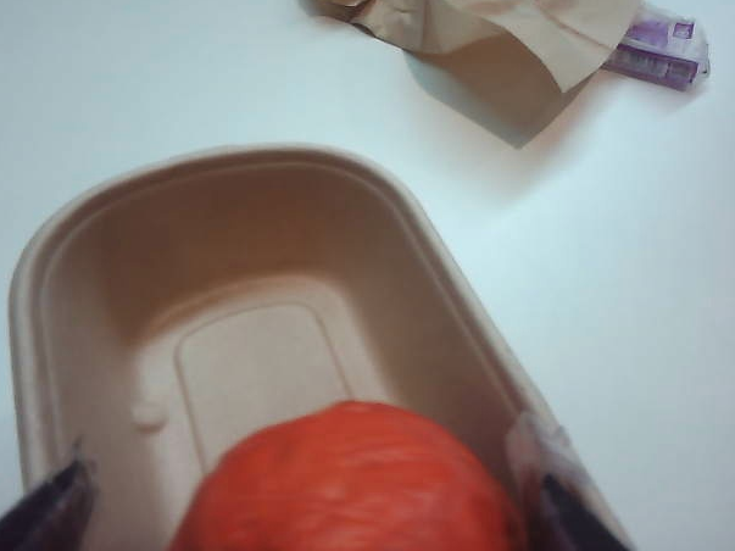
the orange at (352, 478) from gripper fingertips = 0.009 metres
